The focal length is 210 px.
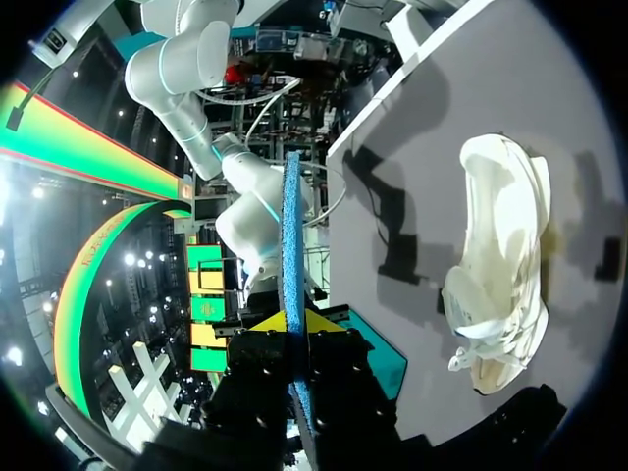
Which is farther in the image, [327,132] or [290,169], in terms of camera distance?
[327,132]

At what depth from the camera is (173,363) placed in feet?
15.612

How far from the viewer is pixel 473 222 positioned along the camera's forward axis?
6.13 inches

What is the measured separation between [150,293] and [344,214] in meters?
6.395

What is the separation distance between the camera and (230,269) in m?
2.345

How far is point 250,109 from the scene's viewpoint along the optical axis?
2229mm

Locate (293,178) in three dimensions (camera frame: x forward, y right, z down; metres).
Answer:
(0.097, -0.006, -0.027)

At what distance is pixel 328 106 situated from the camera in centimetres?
275.4

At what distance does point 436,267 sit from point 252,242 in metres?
0.316

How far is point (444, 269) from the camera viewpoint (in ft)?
0.944

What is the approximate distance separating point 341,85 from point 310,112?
60.0 cm

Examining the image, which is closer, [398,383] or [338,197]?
[398,383]

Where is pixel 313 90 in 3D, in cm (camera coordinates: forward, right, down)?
(229.9, 8.6, -192.8)

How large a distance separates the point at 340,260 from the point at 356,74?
2.215 meters

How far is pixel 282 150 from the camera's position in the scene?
2264 millimetres

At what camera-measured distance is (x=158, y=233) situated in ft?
17.114

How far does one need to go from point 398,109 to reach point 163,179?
20.997 feet

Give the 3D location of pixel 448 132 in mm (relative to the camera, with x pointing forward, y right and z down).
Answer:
(247, 228, -164)

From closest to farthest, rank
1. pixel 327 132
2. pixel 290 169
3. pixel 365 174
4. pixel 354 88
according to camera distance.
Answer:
pixel 290 169
pixel 365 174
pixel 354 88
pixel 327 132

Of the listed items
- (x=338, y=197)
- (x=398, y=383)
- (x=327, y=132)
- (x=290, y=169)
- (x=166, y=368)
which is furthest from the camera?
(x=166, y=368)

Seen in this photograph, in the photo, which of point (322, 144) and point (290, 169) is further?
point (322, 144)

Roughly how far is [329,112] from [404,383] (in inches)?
133.00

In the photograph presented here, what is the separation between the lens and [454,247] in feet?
0.868
